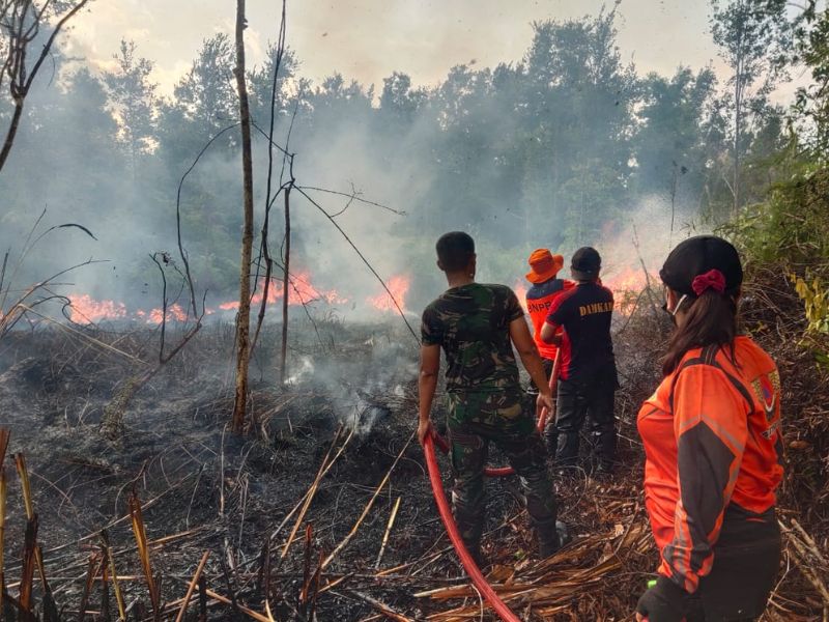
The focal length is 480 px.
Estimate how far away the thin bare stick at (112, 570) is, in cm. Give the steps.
Endpoints: (104, 530), (124, 621)
Real size ~ 37.5 cm
Size in pixels = sqrt((124 - 104)**2 + (621 - 530)**2) = 93 px
Distance from the camera = focal length * real size / size in pixels = 480 * 37.5 / 93 = 193.5 cm
